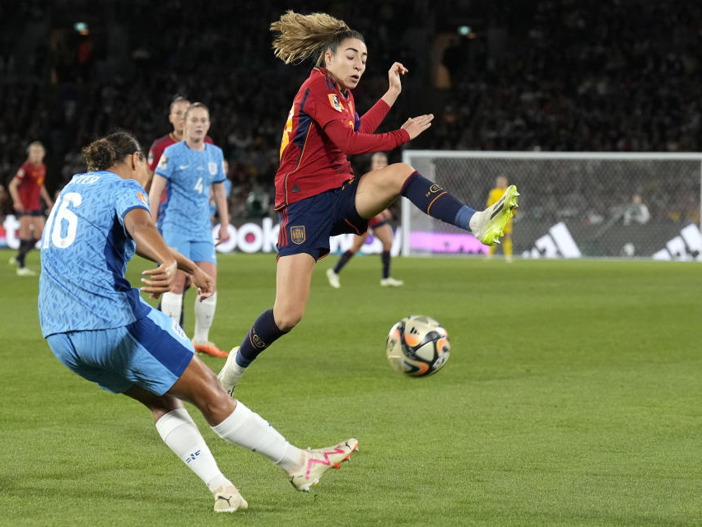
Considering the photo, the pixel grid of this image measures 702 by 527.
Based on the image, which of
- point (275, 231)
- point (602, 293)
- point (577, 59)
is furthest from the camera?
point (577, 59)

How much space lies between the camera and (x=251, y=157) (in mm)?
65315

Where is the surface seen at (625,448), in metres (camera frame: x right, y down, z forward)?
(1.43, 0.96, 11.89)

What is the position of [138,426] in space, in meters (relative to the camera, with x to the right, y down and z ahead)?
(-1.22, 0.93, 13.08)

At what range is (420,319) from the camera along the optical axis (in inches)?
490

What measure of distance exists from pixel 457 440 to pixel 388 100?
6.57 feet

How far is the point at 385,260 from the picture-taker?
35.4 meters

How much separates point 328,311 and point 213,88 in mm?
43779

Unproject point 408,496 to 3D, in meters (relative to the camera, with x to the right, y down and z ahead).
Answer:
(0.25, 1.00, 9.80)

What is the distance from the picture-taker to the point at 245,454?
1157cm

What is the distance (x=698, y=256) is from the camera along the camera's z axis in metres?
53.0

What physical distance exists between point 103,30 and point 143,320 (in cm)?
6691

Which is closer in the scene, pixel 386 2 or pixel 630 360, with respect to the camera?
pixel 630 360

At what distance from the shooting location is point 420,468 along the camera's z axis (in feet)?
35.8

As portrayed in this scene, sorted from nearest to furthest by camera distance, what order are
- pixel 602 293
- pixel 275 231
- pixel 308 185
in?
pixel 308 185, pixel 602 293, pixel 275 231

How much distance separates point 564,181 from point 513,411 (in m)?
42.2

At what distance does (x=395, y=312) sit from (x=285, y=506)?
17523mm

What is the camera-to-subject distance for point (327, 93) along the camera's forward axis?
12266 millimetres

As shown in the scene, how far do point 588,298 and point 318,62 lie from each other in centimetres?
1902

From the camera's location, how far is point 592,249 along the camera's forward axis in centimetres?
5412

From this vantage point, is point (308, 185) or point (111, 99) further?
point (111, 99)

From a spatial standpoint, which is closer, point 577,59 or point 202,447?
point 202,447

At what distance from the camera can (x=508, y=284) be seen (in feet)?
120
